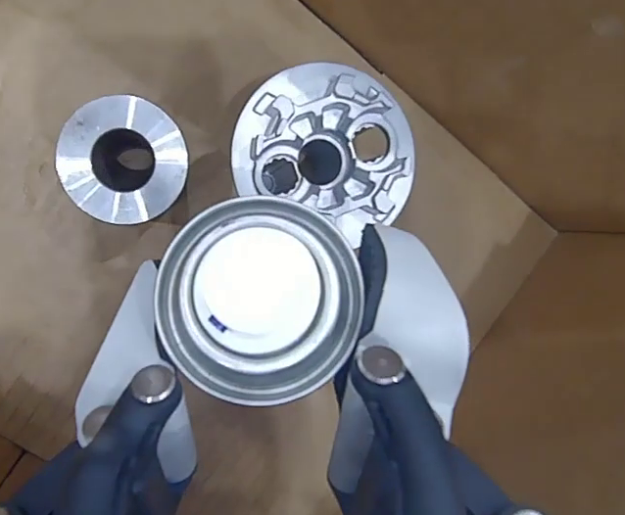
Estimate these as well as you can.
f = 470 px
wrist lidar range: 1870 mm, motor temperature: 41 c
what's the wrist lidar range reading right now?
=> 1870 mm
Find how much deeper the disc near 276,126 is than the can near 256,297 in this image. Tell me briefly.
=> Roughly 2.8 inches farther from the camera.
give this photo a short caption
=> gripper above metal parts in a cardboard box
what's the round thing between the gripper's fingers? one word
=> can
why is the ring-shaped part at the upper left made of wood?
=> it isn't, it's metal
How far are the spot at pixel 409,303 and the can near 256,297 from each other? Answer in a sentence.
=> I'd say 1.3 inches.
